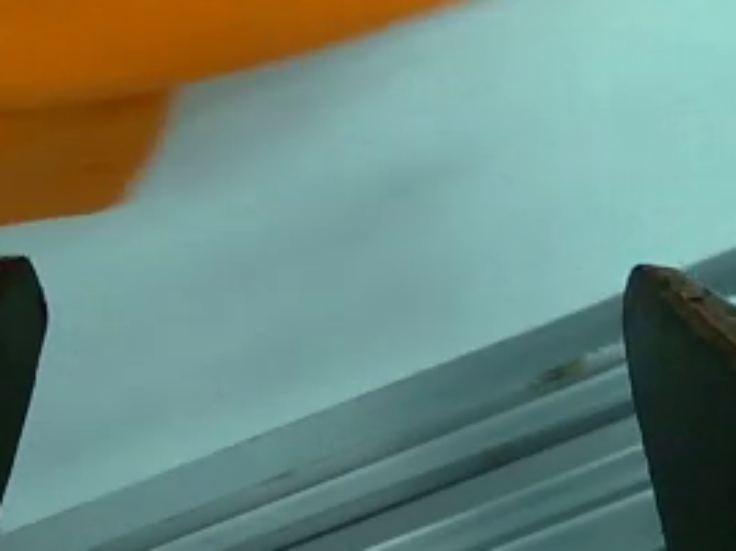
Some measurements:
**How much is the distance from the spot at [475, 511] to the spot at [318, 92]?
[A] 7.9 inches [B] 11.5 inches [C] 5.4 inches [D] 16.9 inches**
[C]

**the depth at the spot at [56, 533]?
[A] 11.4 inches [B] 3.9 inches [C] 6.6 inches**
[A]

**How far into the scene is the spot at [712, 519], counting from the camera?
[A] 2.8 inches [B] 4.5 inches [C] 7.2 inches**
[B]

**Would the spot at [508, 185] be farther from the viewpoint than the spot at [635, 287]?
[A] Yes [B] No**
[A]

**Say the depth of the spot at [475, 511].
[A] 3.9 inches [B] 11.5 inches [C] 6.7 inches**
[B]

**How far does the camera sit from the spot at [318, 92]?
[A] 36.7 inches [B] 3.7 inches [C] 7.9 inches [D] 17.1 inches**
[C]

